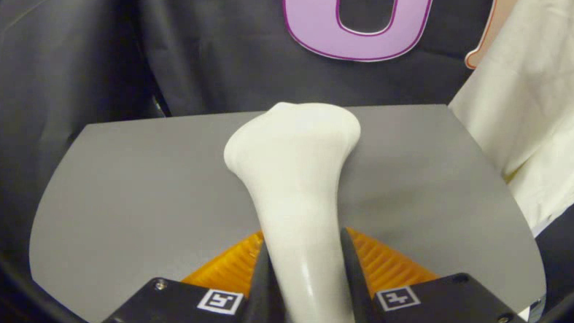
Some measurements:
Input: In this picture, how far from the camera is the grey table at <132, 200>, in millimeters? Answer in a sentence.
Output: Looking through the camera, the grey table at <132, 200> is about 191 mm away.
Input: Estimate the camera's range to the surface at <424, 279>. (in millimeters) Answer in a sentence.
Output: The surface at <424, 279> has a depth from the camera of 78 mm.
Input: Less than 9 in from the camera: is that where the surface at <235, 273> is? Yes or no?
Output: Yes.
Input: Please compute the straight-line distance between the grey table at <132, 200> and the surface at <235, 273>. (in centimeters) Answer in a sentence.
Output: Going straight from the grey table at <132, 200> to the surface at <235, 273> covers 15 cm.
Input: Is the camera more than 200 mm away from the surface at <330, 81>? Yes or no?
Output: Yes.
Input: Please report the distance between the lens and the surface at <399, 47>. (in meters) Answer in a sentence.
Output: The estimated depth of the surface at <399, 47> from the camera is 0.40 m.
